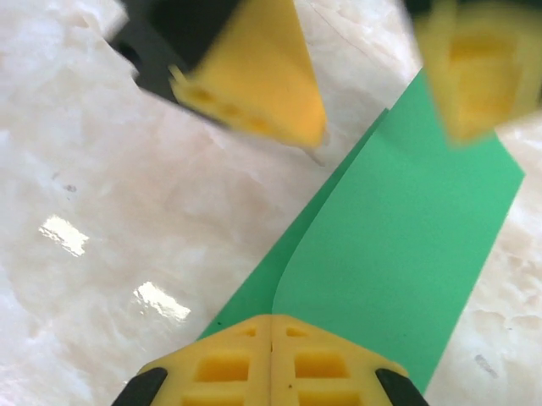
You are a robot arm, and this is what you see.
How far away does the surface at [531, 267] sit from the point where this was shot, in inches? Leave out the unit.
8

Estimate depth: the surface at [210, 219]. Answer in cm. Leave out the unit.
17

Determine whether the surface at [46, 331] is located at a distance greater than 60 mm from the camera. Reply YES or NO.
YES.

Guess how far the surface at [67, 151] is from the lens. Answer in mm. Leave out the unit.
166

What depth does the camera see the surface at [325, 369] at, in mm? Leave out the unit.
71

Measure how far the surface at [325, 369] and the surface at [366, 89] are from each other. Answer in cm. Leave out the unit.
20

